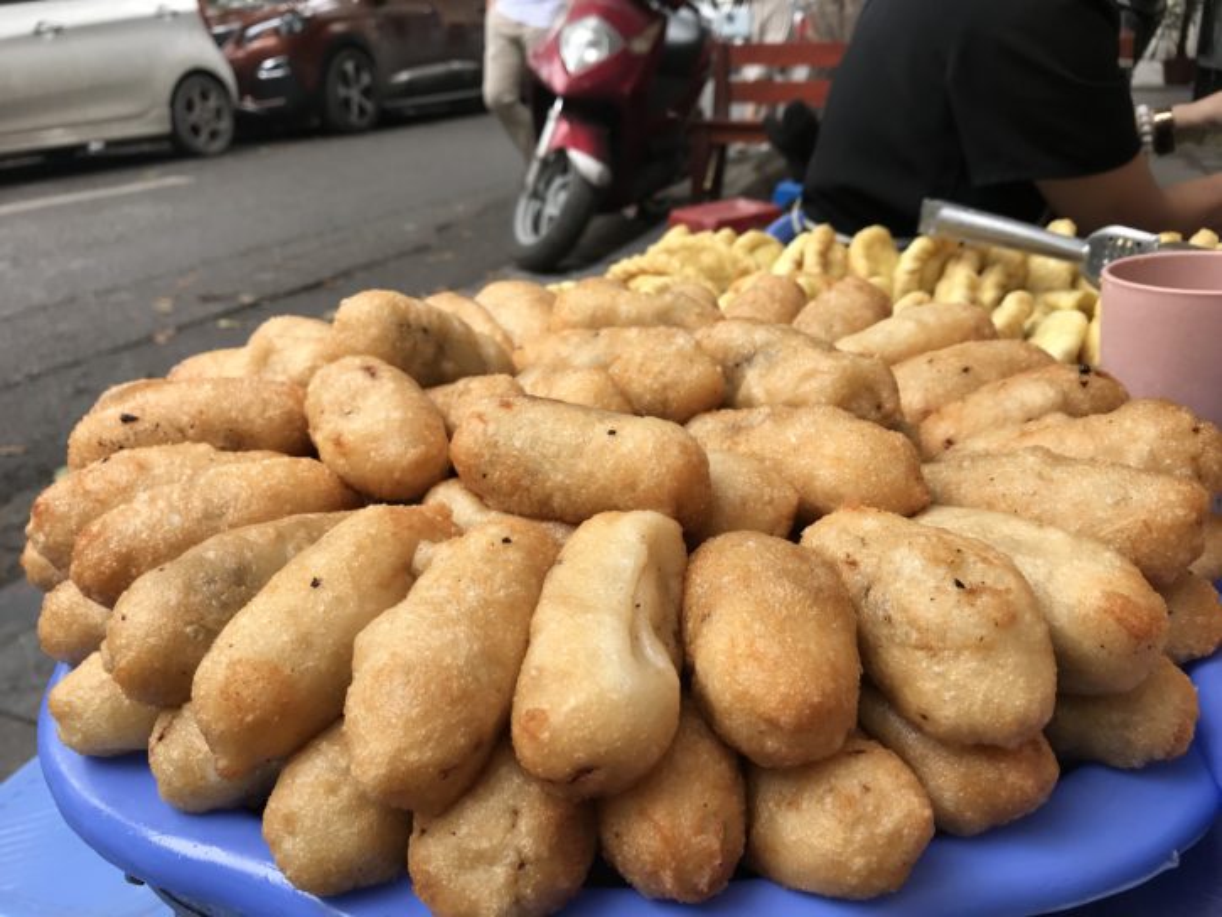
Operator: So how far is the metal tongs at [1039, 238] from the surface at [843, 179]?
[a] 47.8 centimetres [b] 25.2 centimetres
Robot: b
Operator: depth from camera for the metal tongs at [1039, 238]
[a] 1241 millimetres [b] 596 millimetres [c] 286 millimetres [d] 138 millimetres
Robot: a
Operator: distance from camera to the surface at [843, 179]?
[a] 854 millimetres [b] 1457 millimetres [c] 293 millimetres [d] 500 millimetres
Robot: b
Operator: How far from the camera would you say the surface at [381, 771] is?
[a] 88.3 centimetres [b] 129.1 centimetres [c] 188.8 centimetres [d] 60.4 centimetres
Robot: a
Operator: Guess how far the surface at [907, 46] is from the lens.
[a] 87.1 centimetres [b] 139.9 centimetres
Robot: b
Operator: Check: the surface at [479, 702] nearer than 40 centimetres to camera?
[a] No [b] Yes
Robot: a
